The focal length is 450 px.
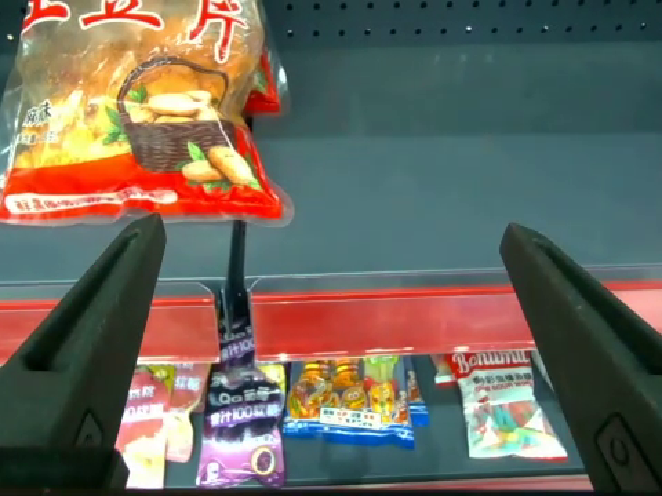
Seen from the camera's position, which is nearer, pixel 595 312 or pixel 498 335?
pixel 595 312

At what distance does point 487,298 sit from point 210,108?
18.6 cm

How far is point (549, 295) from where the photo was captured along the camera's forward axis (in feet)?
0.35

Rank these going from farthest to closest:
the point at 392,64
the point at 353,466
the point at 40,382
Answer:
the point at 353,466 > the point at 392,64 > the point at 40,382

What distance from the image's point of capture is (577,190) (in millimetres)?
309

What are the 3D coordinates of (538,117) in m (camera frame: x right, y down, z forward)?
(0.163, -0.103, 0.364)

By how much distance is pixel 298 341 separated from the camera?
243 mm

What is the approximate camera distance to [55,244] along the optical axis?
25.4 centimetres

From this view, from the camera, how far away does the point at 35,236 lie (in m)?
0.26

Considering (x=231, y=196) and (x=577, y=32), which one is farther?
(x=577, y=32)

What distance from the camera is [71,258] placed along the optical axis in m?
0.25

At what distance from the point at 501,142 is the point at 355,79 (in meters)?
0.14

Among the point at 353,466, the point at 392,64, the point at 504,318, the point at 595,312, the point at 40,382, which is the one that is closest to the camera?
the point at 40,382

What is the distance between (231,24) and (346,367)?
1.510 feet

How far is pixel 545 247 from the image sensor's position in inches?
4.57

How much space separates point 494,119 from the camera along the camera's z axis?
14.21 inches

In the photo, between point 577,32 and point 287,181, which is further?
point 577,32

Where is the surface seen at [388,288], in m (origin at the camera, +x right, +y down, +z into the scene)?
(0.030, 0.022, 0.243)

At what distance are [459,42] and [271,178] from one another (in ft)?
0.87

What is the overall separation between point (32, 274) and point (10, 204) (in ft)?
0.19

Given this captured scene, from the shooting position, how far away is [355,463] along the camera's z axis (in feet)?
1.81

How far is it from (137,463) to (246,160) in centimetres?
46.7

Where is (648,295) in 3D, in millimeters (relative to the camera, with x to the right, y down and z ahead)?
(171, 26, 250)
